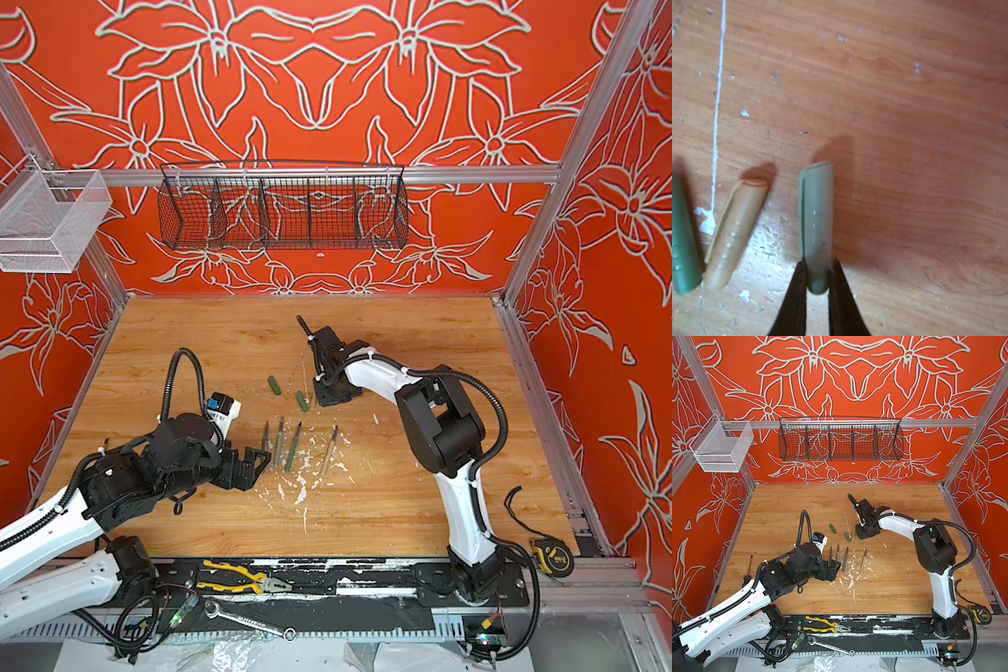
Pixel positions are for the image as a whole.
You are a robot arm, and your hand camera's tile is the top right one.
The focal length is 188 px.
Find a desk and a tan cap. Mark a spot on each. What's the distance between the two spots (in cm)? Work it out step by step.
Desk: pixel (934, 117), depth ≈ 8.8 cm
Tan cap: pixel (732, 235), depth ≈ 9.0 cm
Offset in the image plane ≈ 10.9 cm
Depth offset = 9.0 - 8.8 = 0.2 cm
Total distance = √(offset in the image plane² + depth offset²) = √(10.9² + 0.2²) = 10.9 cm
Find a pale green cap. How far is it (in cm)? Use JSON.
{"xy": [816, 217], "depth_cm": 8.3}
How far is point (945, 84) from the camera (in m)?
0.086
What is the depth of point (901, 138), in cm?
9.1
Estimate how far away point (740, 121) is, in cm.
9.4
